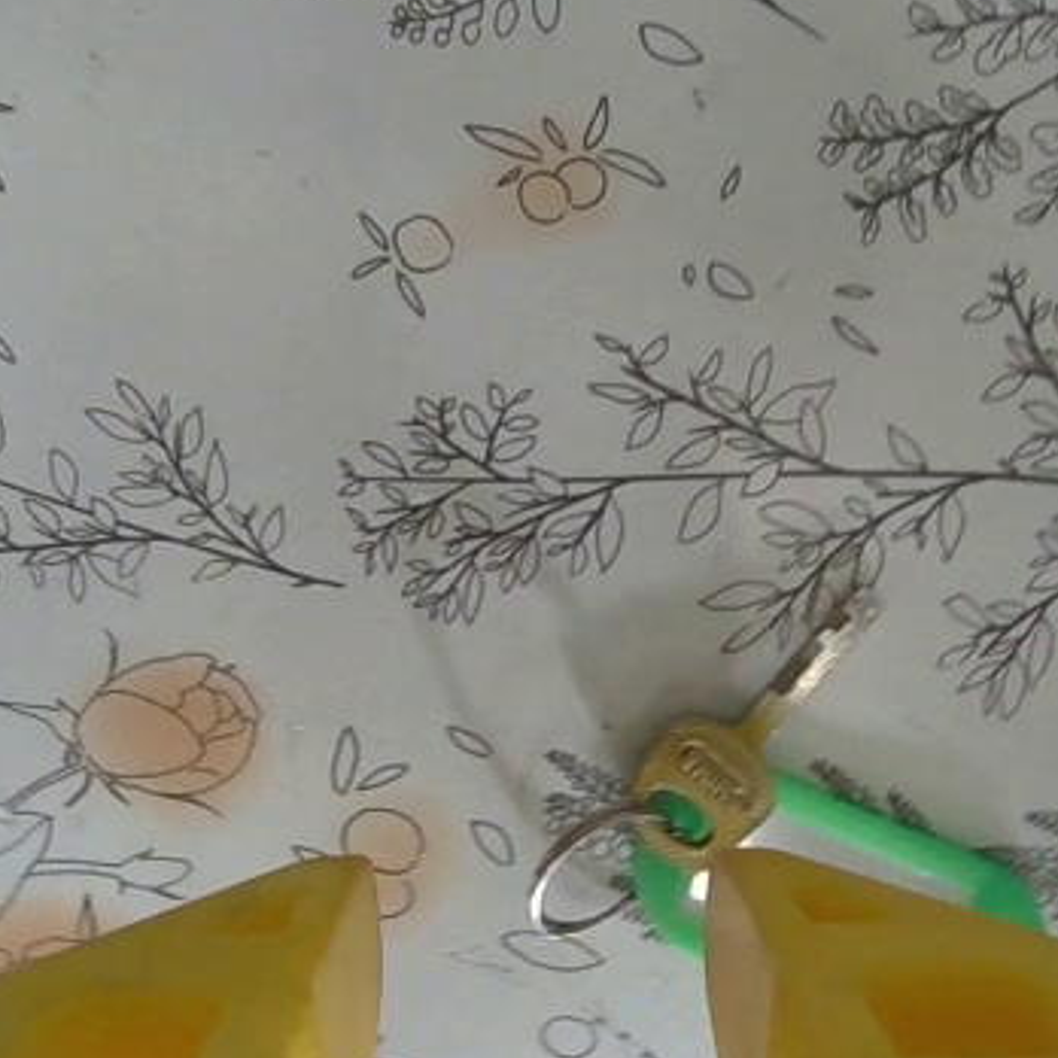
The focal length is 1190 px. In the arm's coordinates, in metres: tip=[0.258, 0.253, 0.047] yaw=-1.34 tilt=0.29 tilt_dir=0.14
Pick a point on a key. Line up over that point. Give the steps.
Key: pixel (703, 822)
Where the gripper would land: (533, 744)
Error right in the image: about 0.018 m
Error up in the image: about -0.007 m
Image right, in the arm's axes = (cos(yaw), sin(yaw)) = (cos(-1.34), sin(-1.34)) = (0.229, -0.973)
Image up, in the arm's axes = (-sin(yaw), cos(yaw)) = (0.973, 0.229)
Move = error right * image right + error up * image up = 0.018 * (0.229, -0.973) + (-0.007) * (0.973, 0.229) = (-0.003, -0.019) m
New position = tip + move = (0.258, 0.253) + (-0.003, -0.019) = (0.255, 0.234) m
Distance to move = sqrt((-0.003)^2 + (-0.019)^2) = 0.019 m
Lined up before the move (within 0.02 m)? 0.019 < 0.02, so yes
